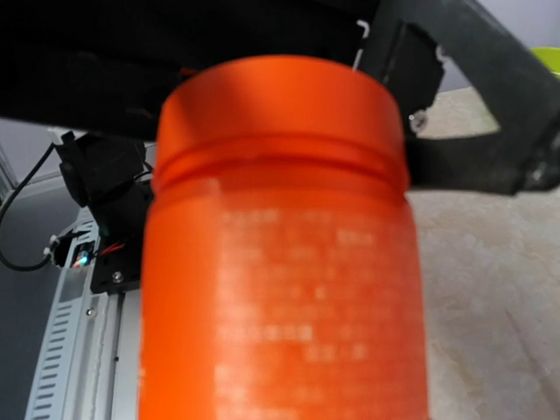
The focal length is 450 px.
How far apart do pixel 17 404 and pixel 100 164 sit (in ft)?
0.798

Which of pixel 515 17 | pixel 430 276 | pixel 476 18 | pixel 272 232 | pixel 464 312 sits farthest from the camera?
pixel 515 17

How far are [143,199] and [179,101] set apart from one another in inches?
18.35

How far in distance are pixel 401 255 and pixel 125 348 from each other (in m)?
0.380

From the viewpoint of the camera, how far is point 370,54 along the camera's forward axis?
12.0 centimetres

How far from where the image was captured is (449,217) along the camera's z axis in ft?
1.484

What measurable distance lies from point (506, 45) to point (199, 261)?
66 millimetres

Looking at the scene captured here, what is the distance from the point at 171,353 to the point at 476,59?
7.6 centimetres

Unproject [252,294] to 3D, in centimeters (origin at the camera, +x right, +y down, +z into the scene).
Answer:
(-0.3, 1.1, 5.8)

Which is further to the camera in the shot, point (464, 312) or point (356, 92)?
point (464, 312)

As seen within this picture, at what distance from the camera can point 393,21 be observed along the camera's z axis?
0.362 feet

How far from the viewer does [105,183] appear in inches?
17.24

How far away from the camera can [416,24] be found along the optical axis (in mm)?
102

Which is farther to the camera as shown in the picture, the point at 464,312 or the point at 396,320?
the point at 464,312

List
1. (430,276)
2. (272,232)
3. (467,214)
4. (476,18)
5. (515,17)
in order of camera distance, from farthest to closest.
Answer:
(515,17)
(467,214)
(430,276)
(476,18)
(272,232)

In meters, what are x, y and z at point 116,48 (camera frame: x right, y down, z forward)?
(-0.039, -0.040, 0.103)

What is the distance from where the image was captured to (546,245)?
0.394 metres

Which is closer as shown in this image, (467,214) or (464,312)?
(464,312)

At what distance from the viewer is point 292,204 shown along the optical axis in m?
0.062

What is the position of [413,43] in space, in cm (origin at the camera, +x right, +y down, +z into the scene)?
(3.5, -4.3, 10.7)

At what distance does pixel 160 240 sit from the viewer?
0.071 metres

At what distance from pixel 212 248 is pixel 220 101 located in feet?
0.079

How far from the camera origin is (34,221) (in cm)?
59.4
